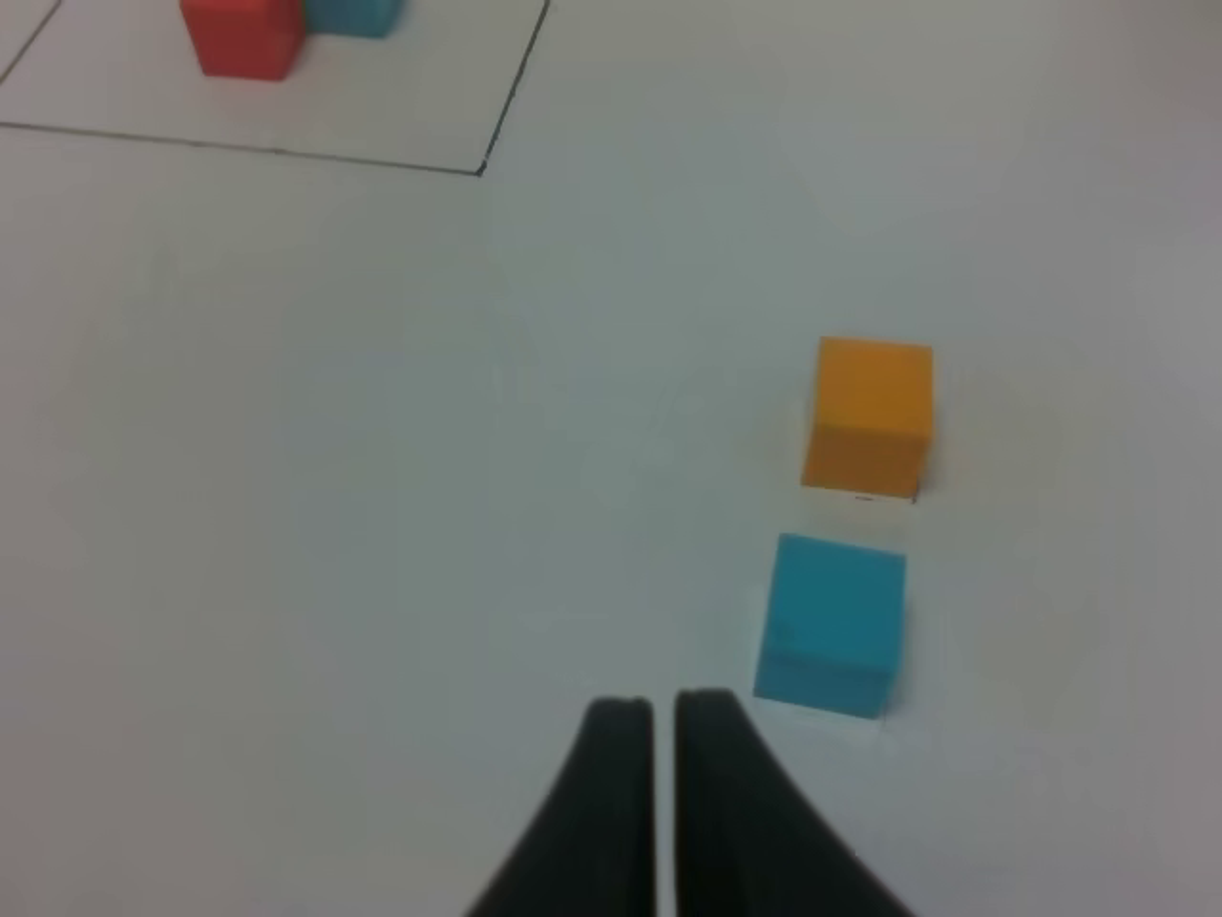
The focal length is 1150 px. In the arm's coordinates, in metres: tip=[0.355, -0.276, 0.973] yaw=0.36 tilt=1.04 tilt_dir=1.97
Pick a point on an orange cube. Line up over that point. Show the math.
Orange cube: at (871, 428)
Going straight down, the gripper lands: below the picture
Gap right in the picture ≈ 0.073 m
Gap up in the picture ≈ 0.199 m
Picture right, in the arm's axes = (cos(yaw), sin(yaw)) = (cos(0.36), sin(0.36)) = (0.936, 0.352)
Picture up, in the arm's axes = (-sin(yaw), cos(yaw)) = (-0.352, 0.936)
Move = gap right × picture right + gap up × picture up = 0.073 × (0.936, 0.352) + 0.199 × (-0.352, 0.936) = (-0.002, 0.212) m
New position = tip + move = (0.355, -0.276) + (-0.002, 0.212) = (0.353, -0.064) m
Distance to move = √((-0.002)² + 0.212²) = 0.212 m
Lined up before moving (within 0.02 m)? 0.212 ≥ 0.02, so no
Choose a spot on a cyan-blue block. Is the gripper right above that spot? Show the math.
Cyan-blue block: at (833, 635)
Going straight down, the gripper lands: below the picture
Gap right in the picture ≈ 0.050 m
Gap up in the picture ≈ 0.122 m
Picture right, in the arm's axes = (cos(yaw), sin(yaw)) = (cos(0.36), sin(0.36)) = (0.936, 0.352)
Picture up, in the arm's axes = (-sin(yaw), cos(yaw)) = (-0.352, 0.936)
Move = gap right × picture right + gap up × picture up = 0.050 × (0.936, 0.352) + 0.122 × (-0.352, 0.936) = (0.004, 0.132) m
New position = tip + move = (0.355, -0.276) + (0.004, 0.132) = (0.359, -0.144) m
Distance to move = √(0.004² + 0.132²) = 0.132 m
Lined up (within 0.02 m)? 0.132 ≥ 0.02, so no
